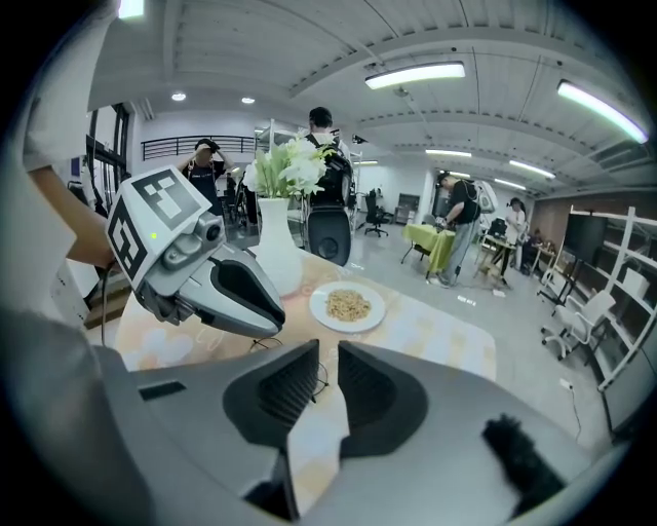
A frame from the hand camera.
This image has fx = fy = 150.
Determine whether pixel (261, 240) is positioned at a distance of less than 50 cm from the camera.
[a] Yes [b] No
[a]

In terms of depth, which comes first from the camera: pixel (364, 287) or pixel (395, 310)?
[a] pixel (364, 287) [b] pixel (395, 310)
[b]

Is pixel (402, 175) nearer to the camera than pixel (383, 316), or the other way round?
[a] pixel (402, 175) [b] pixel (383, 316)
[b]

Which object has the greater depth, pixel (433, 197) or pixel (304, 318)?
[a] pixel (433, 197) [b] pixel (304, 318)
[a]

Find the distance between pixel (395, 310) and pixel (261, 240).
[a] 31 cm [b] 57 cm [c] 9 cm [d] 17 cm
[a]

